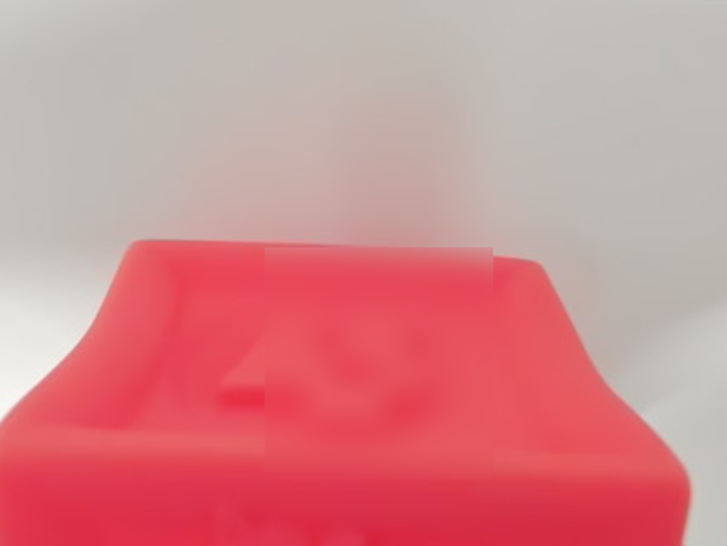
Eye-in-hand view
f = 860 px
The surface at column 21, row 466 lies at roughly 6.8 cm from the camera.
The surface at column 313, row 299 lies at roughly 9.4 cm from the camera.
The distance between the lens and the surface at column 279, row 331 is 8.7 cm.
